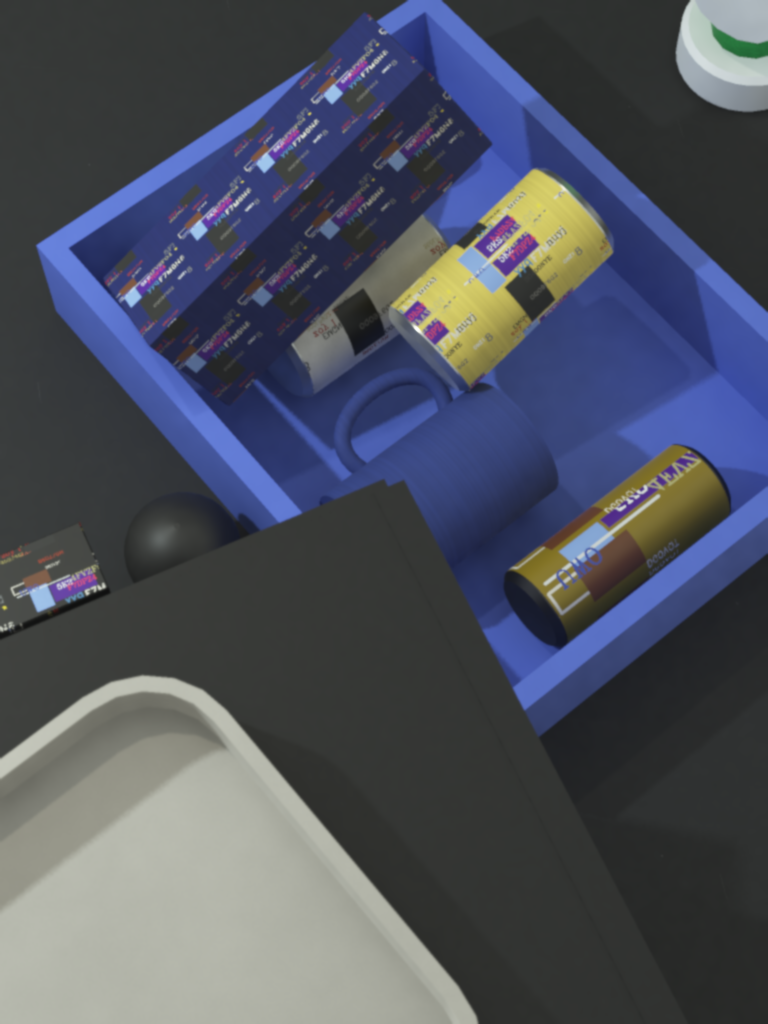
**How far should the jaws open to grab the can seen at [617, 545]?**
52 millimeters

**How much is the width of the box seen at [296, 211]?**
100 millimeters

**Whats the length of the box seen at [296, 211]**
208 millimeters

